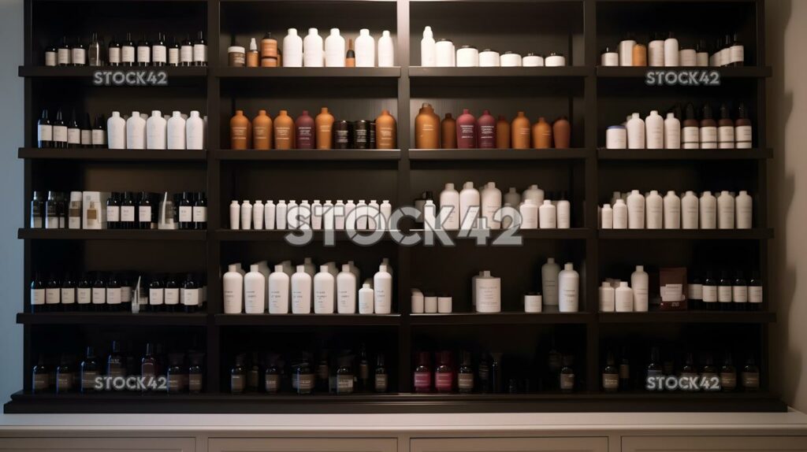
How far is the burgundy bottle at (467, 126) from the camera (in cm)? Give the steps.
Edge pixels: (466, 108), (466, 149)
Physical size ~ 18.5 cm
Size in pixels = 149 - 108 = 41 px
Focal length ~ 610 px
Distance = focal length * physical size / size in pixels = 610 * 18.5 / 41 = 275.2 cm
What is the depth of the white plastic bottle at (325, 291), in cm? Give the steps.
Edge pixels: (324, 264), (324, 314)
Physical size ~ 22.2 cm
Size in pixels = 314 - 264 = 50 px
Distance = focal length * physical size / size in pixels = 610 * 22.2 / 50 = 270.8 cm
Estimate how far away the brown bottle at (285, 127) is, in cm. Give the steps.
Edge pixels: (284, 109), (283, 150)
Physical size ~ 18.5 cm
Size in pixels = sqrt((284 - 283)**2 + (150 - 109)**2) = 41 px
Distance = focal length * physical size / size in pixels = 610 * 18.5 / 41 = 275.2 cm
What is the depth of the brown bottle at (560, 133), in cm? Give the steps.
Edge pixels: (561, 117), (561, 149)
Physical size ~ 14.6 cm
Size in pixels = 149 - 117 = 32 px
Distance = focal length * physical size / size in pixels = 610 * 14.6 / 32 = 278.3 cm
